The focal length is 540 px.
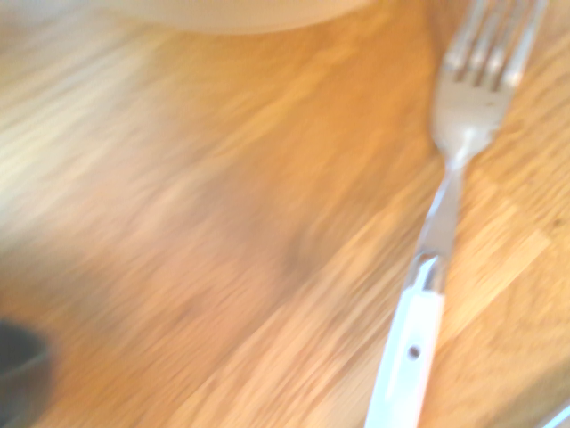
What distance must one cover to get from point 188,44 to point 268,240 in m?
0.075

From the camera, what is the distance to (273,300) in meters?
0.183

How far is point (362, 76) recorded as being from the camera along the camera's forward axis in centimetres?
19.1

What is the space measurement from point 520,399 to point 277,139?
0.391ft

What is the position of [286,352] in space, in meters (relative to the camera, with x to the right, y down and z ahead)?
(0.000, 0.048, 0.181)

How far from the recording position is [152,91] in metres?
0.190

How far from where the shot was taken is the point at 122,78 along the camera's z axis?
0.190 metres

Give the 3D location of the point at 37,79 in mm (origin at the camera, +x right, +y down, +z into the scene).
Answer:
(-87, -45, 190)

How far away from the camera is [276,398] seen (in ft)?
0.588

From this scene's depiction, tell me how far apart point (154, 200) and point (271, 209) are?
4.0 centimetres

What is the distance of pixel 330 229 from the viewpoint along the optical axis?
18.6 cm

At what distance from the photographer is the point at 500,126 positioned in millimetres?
191

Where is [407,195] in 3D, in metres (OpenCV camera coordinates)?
(0.042, -0.005, 0.188)

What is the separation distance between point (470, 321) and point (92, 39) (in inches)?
6.41

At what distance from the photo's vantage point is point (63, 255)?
0.603 feet

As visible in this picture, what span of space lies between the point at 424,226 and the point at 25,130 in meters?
0.142

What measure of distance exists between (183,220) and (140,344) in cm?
4.3

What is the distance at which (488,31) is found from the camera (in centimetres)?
19.4
